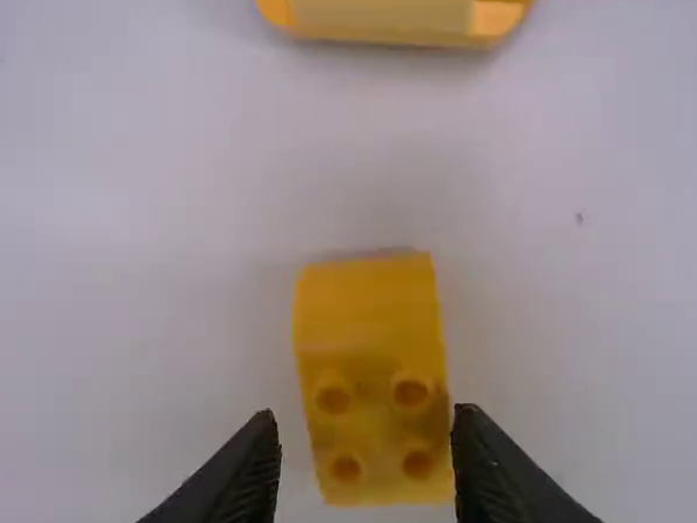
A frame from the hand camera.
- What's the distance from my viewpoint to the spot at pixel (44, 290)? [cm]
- 13.2 cm
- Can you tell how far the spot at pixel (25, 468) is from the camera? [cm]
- 14.4 cm
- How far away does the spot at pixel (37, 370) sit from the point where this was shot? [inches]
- 5.4 in
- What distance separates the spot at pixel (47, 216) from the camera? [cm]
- 12.7 cm
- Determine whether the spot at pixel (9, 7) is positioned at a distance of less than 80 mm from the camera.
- No
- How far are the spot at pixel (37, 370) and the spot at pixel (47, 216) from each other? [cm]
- 4.7 cm
